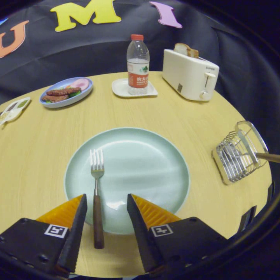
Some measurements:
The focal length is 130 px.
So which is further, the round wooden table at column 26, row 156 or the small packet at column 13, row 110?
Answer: The small packet lies farther out.
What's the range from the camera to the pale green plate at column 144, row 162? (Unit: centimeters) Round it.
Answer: Roughly 23 cm.
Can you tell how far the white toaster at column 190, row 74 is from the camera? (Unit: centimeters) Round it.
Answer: That's 30 cm.
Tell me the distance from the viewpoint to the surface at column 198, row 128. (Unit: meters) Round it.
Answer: It's about 0.31 m away.
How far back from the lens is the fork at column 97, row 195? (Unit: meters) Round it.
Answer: Roughly 0.17 m.
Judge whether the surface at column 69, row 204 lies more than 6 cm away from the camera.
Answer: yes
